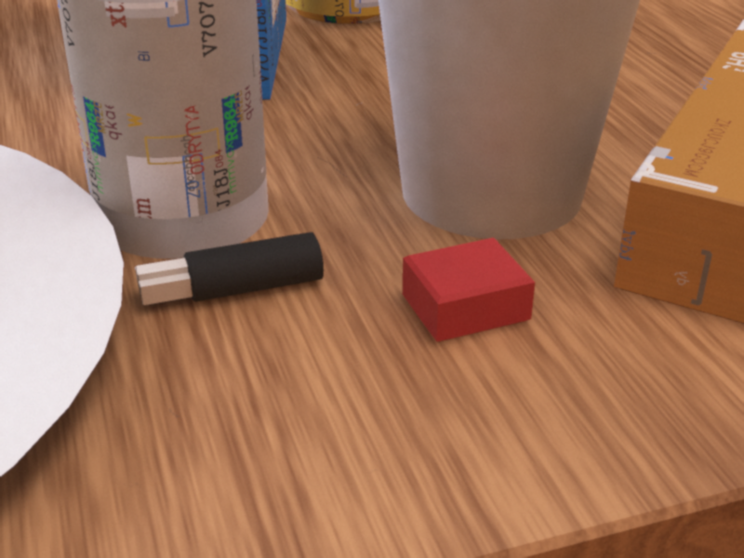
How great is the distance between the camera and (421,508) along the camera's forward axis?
0.250 metres

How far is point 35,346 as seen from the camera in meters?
0.281

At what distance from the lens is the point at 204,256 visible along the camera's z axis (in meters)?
0.316

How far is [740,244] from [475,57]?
0.093 meters

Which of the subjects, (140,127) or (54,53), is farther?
(54,53)

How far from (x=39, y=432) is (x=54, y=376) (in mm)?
23

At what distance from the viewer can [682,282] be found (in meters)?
0.314

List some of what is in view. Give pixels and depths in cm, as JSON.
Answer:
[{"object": "plug", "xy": [232, 270], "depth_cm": 31.5}]

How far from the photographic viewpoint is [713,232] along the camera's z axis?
0.301 metres

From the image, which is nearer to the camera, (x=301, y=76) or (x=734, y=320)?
(x=734, y=320)

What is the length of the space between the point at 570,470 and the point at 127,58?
6.63 inches

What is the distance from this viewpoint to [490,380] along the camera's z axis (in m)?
0.289

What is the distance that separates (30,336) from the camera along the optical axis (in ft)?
0.937

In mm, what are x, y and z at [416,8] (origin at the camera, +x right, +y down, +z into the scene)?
(13, -80, 310)

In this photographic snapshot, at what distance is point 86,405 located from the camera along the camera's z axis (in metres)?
0.280

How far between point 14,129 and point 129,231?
11.3cm

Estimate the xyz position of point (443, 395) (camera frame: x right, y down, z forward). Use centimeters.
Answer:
(1.9, 3.2, 28.4)

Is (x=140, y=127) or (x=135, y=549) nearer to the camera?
(x=135, y=549)
